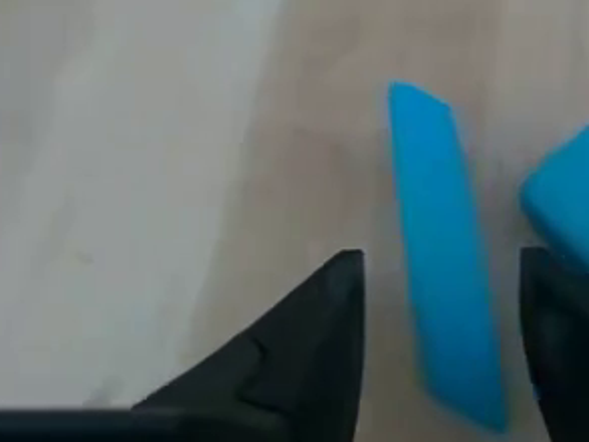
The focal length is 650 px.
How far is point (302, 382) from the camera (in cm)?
6.3
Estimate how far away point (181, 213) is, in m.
0.133
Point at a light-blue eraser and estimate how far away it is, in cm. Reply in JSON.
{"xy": [459, 352], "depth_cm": 10.8}
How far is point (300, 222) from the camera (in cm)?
12.9
